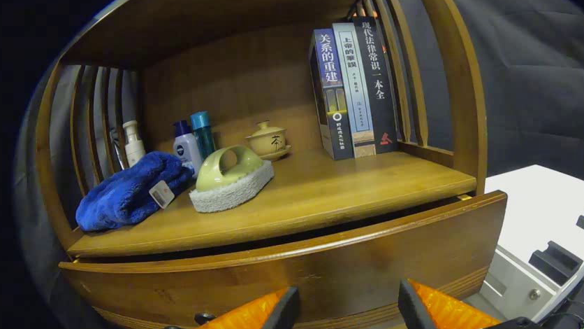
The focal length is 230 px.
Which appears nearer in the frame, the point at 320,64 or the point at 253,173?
the point at 253,173

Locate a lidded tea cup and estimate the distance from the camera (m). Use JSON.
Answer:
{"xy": [267, 140], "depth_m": 0.444}

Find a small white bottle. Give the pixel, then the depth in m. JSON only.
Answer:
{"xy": [187, 145], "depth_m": 0.450}

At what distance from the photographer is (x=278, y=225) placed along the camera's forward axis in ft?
0.567

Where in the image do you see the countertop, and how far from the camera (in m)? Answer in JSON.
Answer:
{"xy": [337, 196], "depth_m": 0.200}

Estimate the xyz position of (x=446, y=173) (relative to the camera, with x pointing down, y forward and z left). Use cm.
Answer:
(0.5, 19.1, -15.2)

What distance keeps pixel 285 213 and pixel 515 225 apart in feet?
1.240

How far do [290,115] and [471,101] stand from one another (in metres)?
0.417

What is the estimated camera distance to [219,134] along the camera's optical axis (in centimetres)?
53.8

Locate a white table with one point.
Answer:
(553,215)

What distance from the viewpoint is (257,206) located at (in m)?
0.220

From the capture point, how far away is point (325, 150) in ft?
1.505

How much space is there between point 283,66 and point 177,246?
0.482m

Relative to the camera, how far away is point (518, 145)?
65.8 centimetres

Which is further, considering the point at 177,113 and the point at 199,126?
the point at 177,113

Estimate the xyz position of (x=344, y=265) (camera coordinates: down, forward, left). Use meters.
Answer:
(0.069, 0.121, -0.030)

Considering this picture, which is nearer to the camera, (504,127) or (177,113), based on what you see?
(177,113)

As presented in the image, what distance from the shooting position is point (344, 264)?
12.1 centimetres

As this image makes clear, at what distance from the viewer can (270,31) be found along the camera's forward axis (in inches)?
19.07

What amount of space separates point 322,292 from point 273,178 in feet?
0.701

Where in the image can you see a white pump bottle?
(133, 141)

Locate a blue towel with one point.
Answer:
[128, 192]

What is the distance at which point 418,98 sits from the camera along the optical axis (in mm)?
249
